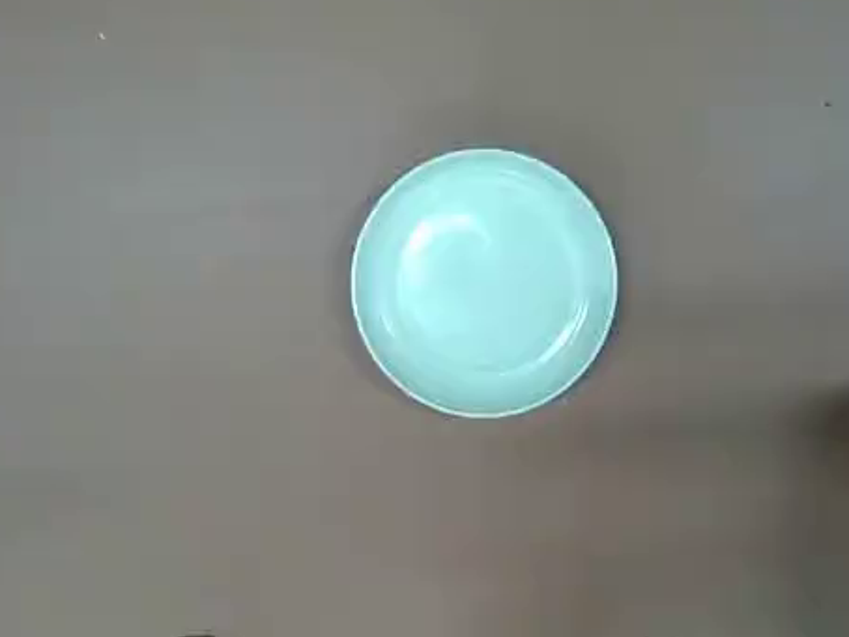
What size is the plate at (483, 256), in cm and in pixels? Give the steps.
True span ≈ 20.0 cm
Edge pixels: (484, 150), (484, 417)
Span in pixels = 417 − 150 = 267 px
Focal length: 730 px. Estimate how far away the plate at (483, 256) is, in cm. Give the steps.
Depth = focal length × true span ÷ span in pixels = 730 × 20.0 ÷ 267 = 54.7 cm
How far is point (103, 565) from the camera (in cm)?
62.4
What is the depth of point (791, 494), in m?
0.605
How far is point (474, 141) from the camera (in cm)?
54.4
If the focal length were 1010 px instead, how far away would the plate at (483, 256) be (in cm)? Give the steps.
Depth = focal length × true span ÷ span in pixels = 1010 × 20.0 ÷ 267 = 75.7 cm
